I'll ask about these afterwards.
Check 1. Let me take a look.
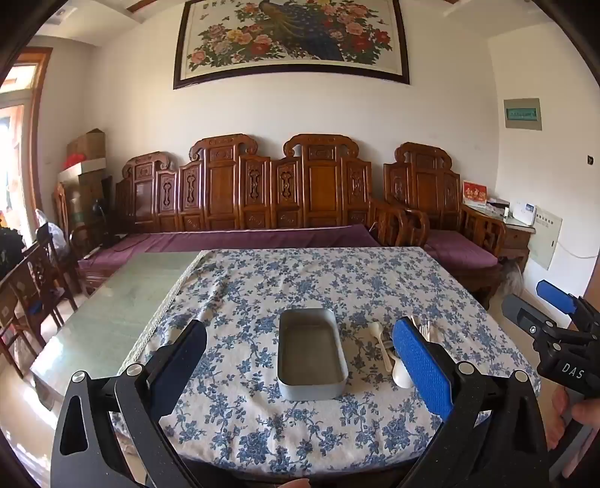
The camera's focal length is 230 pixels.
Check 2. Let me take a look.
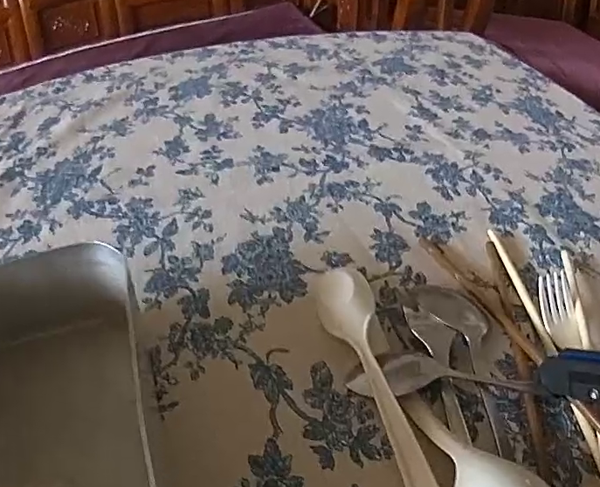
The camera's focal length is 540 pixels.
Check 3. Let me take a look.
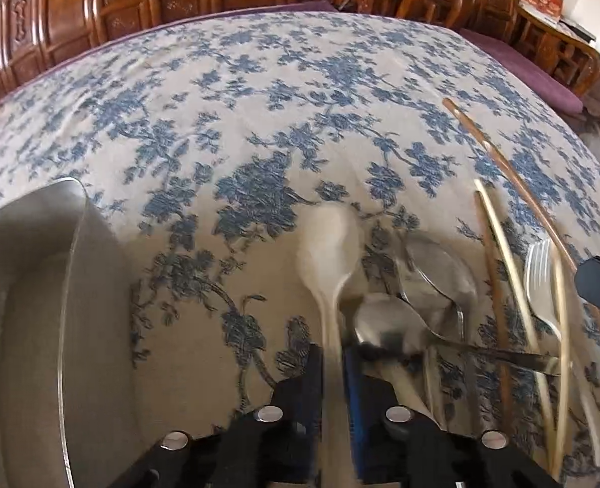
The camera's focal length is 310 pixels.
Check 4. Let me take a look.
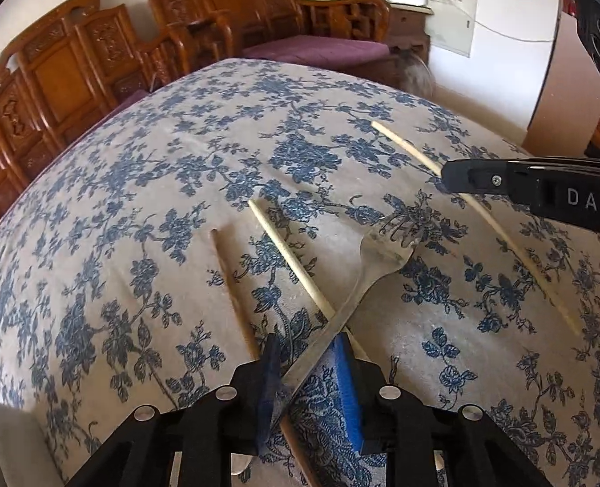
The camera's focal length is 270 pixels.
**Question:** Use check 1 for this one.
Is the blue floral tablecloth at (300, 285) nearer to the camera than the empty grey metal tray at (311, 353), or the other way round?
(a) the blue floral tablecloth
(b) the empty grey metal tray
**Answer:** (b)

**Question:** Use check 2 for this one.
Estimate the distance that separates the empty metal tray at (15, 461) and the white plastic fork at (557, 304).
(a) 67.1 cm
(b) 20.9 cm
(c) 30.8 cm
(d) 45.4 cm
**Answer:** (c)

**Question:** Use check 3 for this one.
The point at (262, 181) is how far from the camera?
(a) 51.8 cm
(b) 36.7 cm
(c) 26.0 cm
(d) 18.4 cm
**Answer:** (d)

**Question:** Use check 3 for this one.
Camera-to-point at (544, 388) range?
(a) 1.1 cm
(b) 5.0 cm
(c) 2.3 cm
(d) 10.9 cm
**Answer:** (d)

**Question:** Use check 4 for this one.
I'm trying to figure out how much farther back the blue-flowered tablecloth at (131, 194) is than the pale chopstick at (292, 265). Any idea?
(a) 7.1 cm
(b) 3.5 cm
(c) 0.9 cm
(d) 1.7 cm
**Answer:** (a)

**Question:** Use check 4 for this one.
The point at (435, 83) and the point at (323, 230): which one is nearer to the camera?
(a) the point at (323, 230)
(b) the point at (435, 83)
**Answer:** (a)

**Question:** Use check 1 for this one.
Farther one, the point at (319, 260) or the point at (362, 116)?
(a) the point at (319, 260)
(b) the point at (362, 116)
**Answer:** (b)

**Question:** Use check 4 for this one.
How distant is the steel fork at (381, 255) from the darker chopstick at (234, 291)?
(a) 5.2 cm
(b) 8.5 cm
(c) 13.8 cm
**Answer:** (b)

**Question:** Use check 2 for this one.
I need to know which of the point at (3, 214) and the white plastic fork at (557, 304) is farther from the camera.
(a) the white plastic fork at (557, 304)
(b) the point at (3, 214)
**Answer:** (b)

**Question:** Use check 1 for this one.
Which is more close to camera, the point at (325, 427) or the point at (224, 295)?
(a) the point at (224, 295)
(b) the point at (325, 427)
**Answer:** (b)

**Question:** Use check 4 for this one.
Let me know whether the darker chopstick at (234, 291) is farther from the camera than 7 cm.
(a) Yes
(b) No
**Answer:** (a)

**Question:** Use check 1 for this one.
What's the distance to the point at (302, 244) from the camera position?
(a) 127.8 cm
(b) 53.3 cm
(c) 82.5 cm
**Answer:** (a)

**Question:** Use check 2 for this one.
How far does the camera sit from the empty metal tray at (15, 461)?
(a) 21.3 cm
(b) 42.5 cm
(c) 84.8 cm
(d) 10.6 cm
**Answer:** (a)

